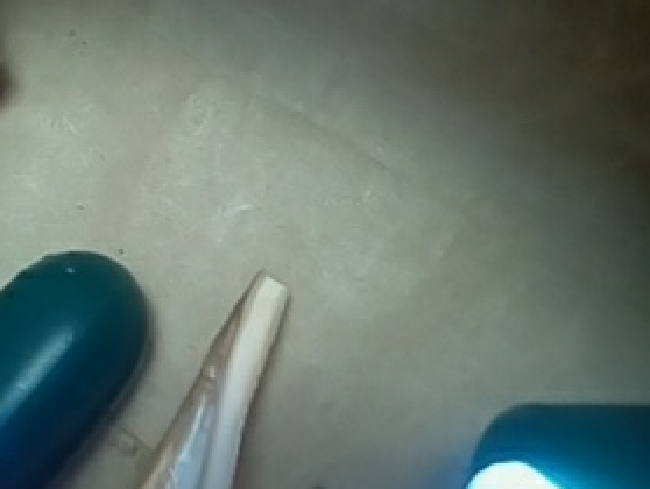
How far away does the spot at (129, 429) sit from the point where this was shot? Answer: about 0.12 m
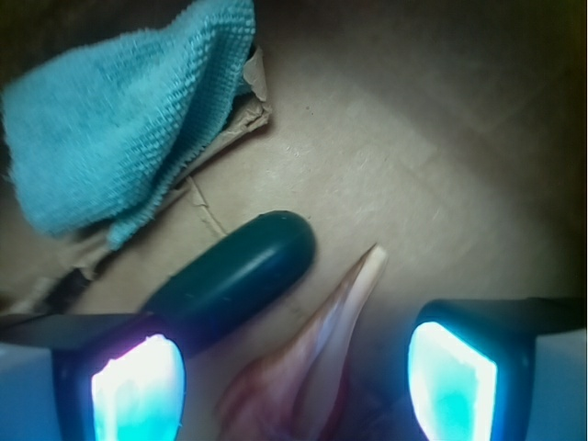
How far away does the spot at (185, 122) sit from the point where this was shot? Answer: about 0.09 m
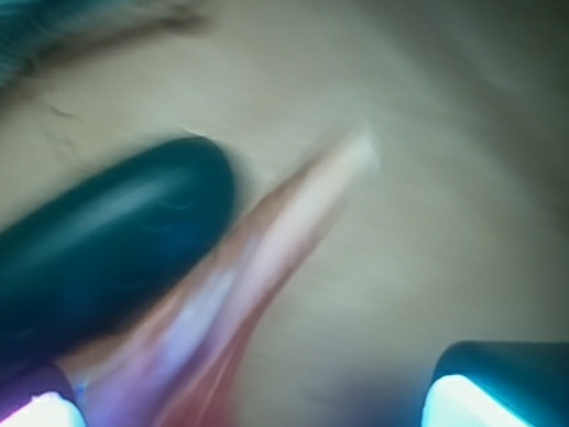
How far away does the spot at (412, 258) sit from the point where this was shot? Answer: about 0.10 m
